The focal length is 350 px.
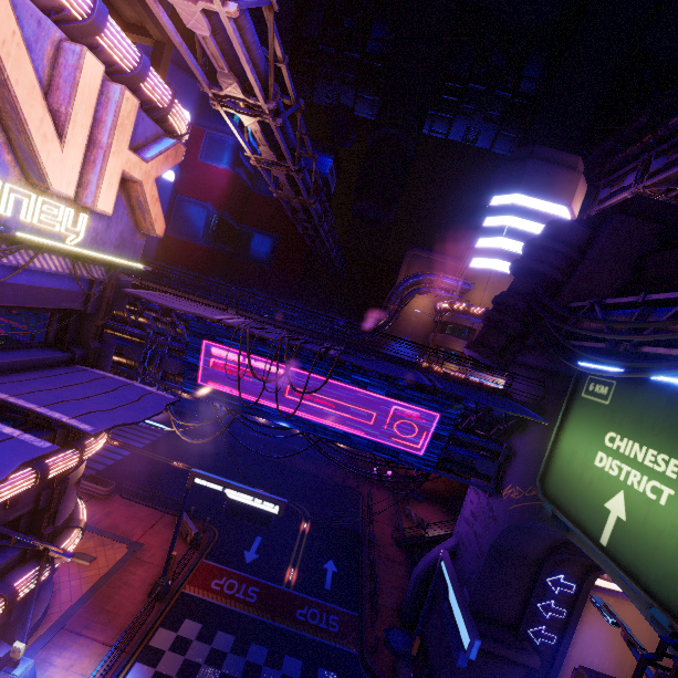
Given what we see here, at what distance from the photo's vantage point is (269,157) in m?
17.7

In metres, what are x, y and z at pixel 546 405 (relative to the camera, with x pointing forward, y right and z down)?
(16.87, 9.87, 3.15)

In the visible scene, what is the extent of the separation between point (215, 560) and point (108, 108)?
80.2 ft

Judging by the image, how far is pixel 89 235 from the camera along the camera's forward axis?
10.6m

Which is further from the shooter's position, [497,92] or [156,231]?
[497,92]

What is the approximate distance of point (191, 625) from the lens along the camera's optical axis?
17988mm

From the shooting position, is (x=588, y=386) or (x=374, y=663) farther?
(x=374, y=663)

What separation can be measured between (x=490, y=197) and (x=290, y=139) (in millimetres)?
34559

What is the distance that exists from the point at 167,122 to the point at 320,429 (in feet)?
49.5

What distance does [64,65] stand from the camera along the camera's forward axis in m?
8.18

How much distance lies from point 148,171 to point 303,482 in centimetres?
3220

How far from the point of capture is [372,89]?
62845 millimetres

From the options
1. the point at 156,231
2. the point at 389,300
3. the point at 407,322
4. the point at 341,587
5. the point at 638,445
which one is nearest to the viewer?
the point at 638,445

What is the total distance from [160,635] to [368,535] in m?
17.4

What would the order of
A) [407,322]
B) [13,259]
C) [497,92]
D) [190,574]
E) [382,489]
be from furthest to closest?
[497,92], [407,322], [382,489], [190,574], [13,259]

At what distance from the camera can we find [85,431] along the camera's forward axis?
8517 mm

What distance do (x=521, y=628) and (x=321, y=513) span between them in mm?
17670

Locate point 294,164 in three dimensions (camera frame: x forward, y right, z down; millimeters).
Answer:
(17810, -2219, -8752)

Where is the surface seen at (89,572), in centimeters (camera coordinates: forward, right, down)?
(1891, -1356, 1267)

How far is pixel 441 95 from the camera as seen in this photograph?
61135 mm

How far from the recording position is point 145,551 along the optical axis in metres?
21.4

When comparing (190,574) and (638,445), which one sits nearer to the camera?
(638,445)

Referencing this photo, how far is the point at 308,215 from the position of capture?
1117 inches
